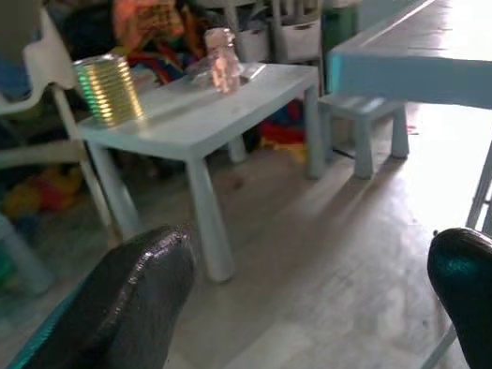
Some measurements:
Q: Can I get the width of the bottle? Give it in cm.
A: 8.9 cm
